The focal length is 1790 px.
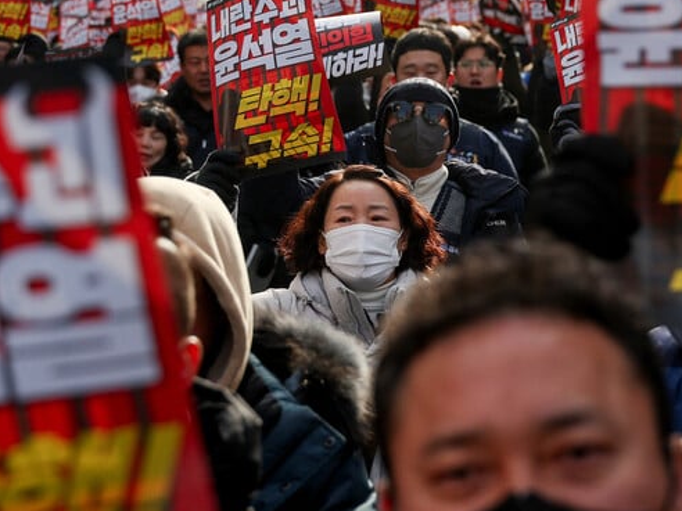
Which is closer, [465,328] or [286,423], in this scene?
[465,328]

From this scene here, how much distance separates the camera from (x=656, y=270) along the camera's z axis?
2238mm

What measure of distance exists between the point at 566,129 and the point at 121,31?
7.81 meters

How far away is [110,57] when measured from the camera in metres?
2.01

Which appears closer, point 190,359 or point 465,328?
point 465,328

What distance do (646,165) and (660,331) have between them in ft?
5.00

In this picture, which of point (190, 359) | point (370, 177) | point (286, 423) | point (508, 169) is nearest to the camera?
point (190, 359)

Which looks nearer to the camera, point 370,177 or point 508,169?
point 370,177

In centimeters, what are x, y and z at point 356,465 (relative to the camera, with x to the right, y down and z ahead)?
(3, 38, 321)

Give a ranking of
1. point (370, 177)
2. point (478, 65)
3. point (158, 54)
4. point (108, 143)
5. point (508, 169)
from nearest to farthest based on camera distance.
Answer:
point (108, 143) < point (370, 177) < point (508, 169) < point (478, 65) < point (158, 54)

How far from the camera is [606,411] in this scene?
5.93ft

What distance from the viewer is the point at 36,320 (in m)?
1.80

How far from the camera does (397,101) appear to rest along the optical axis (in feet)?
21.1

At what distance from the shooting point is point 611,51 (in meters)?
2.25

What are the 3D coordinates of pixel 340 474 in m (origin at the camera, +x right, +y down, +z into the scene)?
(0.00, 0.38, 3.16)

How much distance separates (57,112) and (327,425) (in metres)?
1.48

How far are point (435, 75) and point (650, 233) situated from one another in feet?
19.5

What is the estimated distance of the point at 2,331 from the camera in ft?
5.93

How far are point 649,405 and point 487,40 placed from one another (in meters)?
7.44

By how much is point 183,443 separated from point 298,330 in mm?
1665

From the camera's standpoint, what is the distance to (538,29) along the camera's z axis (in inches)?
599

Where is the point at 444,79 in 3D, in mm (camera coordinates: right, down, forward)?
(471, -803, 8162)

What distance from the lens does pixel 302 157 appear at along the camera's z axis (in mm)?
5789
